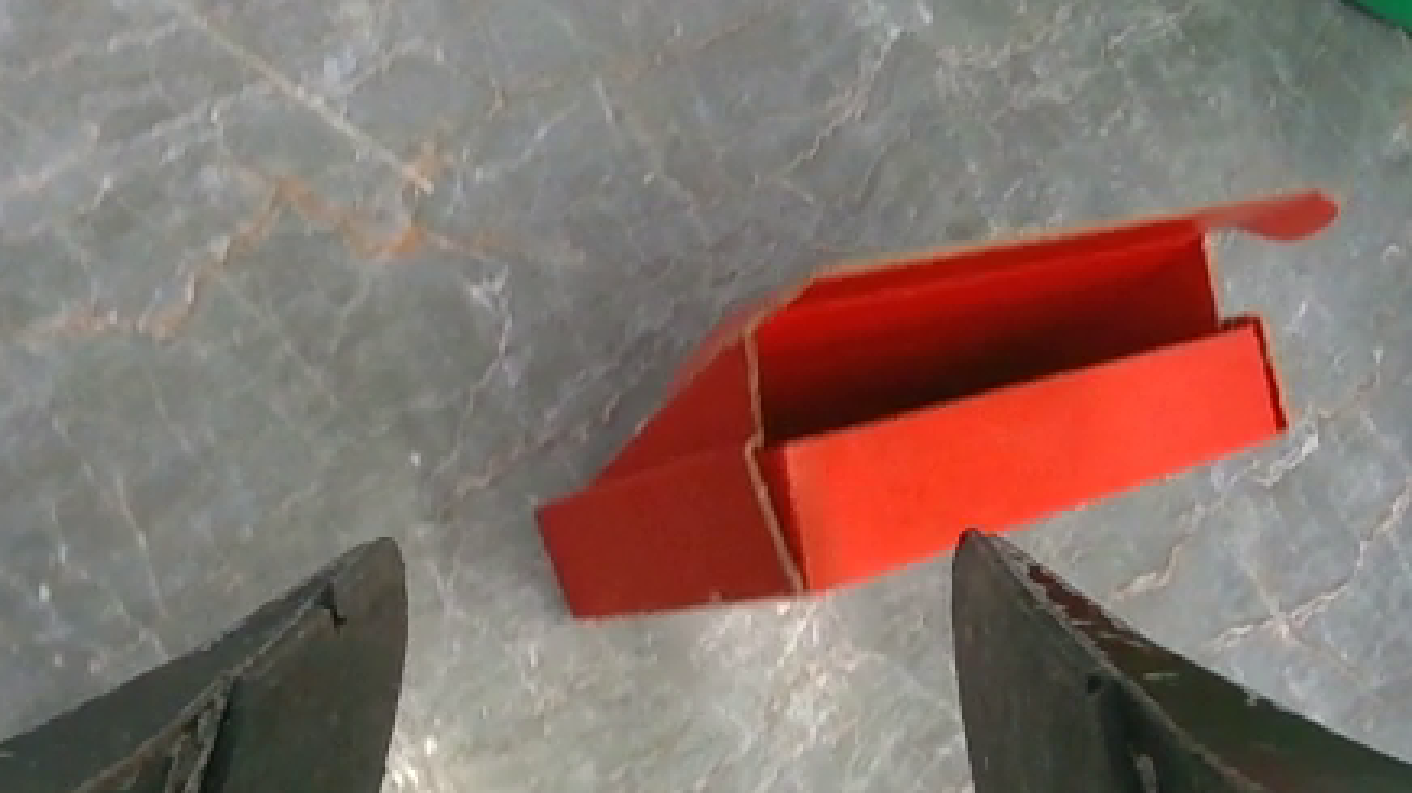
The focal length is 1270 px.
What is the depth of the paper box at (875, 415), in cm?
26.0
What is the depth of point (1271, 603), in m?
0.36
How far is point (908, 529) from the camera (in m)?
0.20
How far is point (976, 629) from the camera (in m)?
0.14
